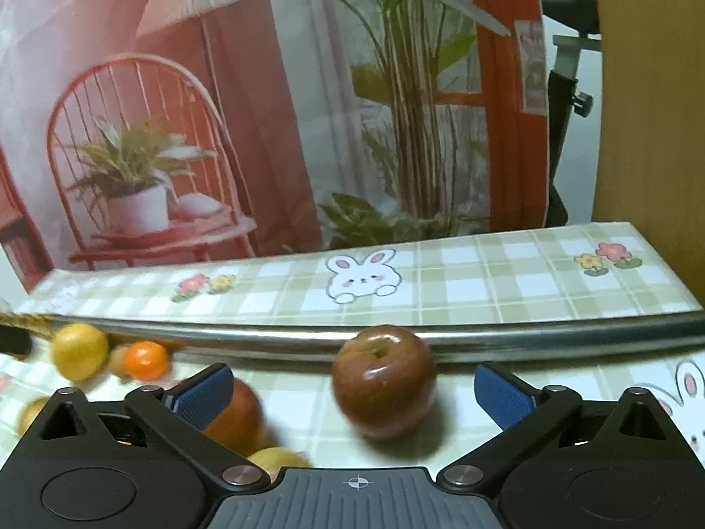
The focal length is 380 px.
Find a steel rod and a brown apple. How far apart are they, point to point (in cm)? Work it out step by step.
Steel rod: pixel (607, 337), depth ≈ 22.0 cm
Brown apple: pixel (384, 370), depth ≈ 19.5 cm
Difference across the image ≈ 16.1 cm
Depth difference = 22.0 − 19.5 = 2.5 cm
Straight-line distance = √(difference across the image² + depth difference²) = √(16.1² + 2.5²) = 16.3 cm
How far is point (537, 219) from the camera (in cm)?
57.3
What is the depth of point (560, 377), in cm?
22.8
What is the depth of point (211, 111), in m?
0.515
